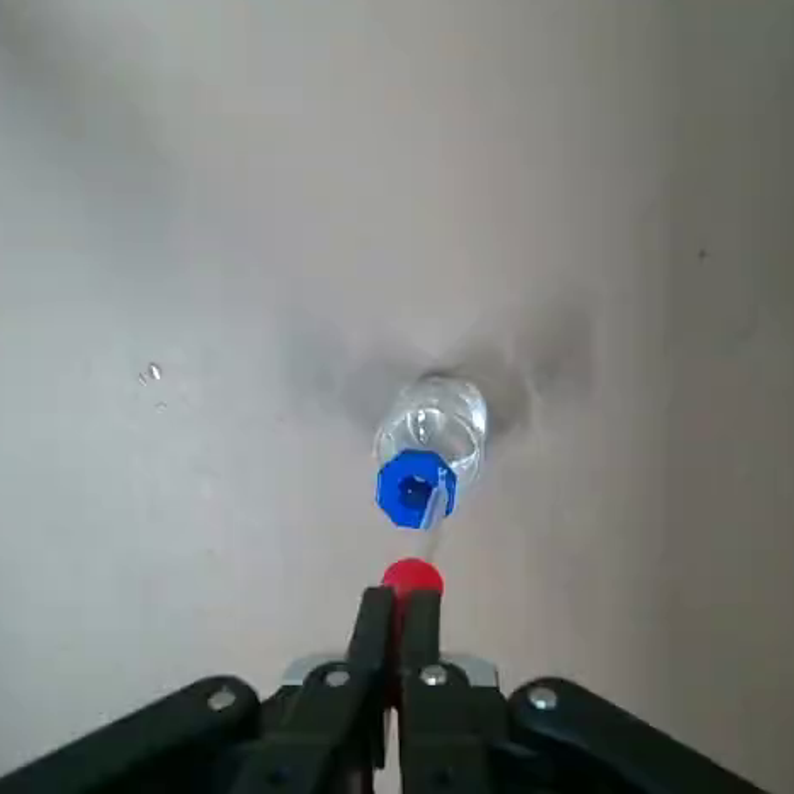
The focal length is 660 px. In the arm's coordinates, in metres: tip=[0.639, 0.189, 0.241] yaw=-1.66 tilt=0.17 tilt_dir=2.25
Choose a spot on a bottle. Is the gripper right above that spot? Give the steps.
Bottle: pixel (429, 441)
Going straight down, the gripper lands at: (472, 405)
Offset right in the picture ≈ -0.016 m
Offset up in the picture ≈ -0.004 m
Picture right, in the arm's axes = (cos(yaw), sin(yaw)) = (cos(-1.66), sin(-1.66)) = (-0.089, -0.996)
Picture up, in the arm's axes = (-sin(yaw), cos(yaw)) = (0.996, -0.089)
Move = offset right · picture right + offset up · picture up = -0.016 · (-0.089, -0.996) + (-0.004) · (0.996, -0.089) = (-0.003, 0.016) m
New position = tip + move = (0.639, 0.189) + (-0.003, 0.016) = (0.636, 0.205) m
Length of the move = √((-0.003)² + 0.016²) = 0.016 m
Lined up (within 0.02 m)? 0.016 < 0.02, so yes
